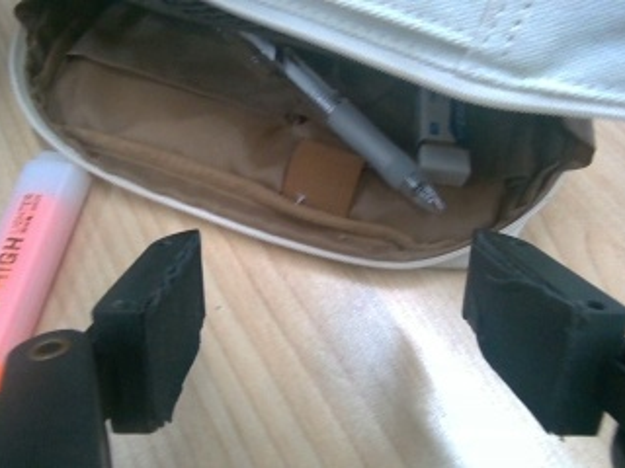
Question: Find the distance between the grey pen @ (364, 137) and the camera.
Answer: 15.4 cm, roughly.

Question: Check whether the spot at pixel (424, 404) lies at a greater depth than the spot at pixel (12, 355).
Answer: yes

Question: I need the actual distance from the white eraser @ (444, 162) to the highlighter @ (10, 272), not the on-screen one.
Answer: 15.4 cm or so.

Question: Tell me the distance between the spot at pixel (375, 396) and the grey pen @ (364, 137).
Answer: approx 8.9 cm

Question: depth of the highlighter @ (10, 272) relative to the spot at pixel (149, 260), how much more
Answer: 5.7 cm behind.

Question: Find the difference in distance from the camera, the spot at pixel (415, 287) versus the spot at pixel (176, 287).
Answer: Approximately 7.1 cm.

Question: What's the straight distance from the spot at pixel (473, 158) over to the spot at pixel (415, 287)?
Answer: Straight line: 5.1 cm.

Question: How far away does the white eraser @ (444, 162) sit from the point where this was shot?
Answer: Around 15.0 cm.

